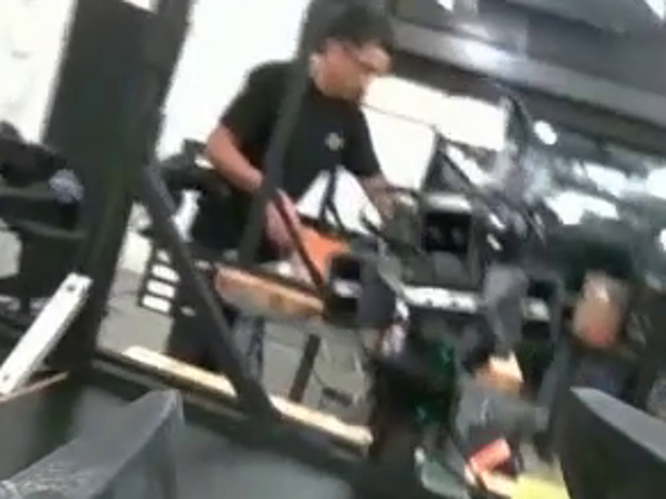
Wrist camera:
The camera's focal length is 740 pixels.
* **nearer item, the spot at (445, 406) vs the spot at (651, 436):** The spot at (651, 436).
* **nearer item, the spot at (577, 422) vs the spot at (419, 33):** The spot at (577, 422).
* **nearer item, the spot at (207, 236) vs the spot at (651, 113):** The spot at (207, 236).
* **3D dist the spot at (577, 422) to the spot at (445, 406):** 0.7 m.
